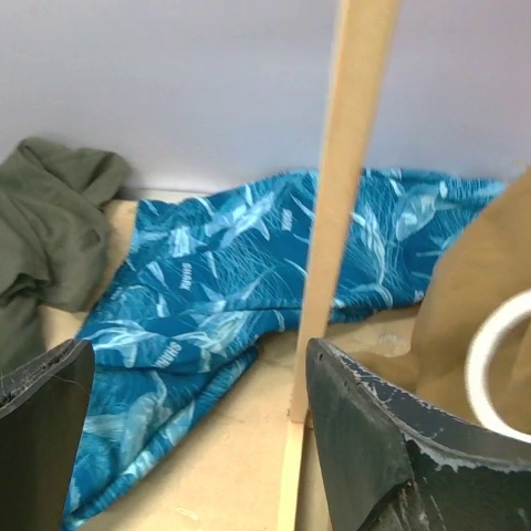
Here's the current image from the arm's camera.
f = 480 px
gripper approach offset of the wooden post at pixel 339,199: 0.043 m
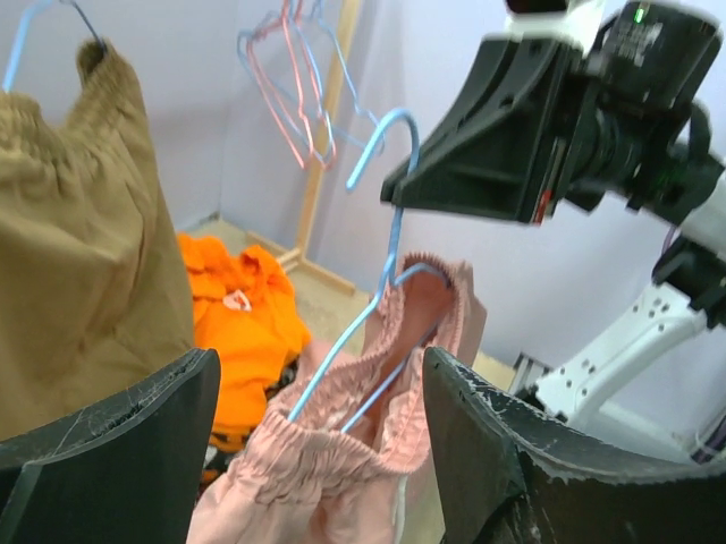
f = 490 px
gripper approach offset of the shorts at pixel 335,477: 0.021 m
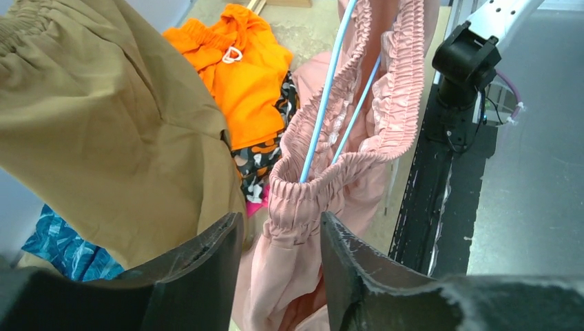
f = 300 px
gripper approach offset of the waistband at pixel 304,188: 0.019 m
